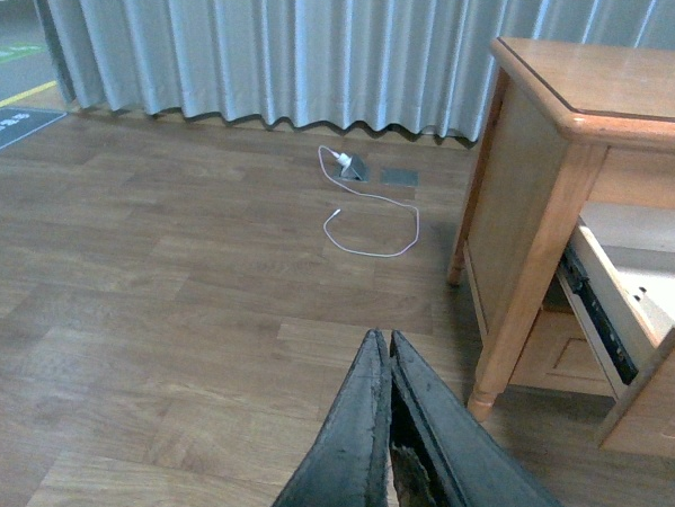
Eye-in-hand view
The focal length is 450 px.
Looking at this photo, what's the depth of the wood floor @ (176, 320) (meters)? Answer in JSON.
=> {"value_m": 0.892}
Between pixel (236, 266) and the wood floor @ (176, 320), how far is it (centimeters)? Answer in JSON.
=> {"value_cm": 20.0}
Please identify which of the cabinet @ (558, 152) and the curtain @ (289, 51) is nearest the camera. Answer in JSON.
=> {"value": "cabinet"}
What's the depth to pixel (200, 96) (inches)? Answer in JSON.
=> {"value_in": 68.0}
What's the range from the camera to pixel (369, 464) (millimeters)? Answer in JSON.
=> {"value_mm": 63}
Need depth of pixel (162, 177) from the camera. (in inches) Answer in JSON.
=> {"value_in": 54.5}
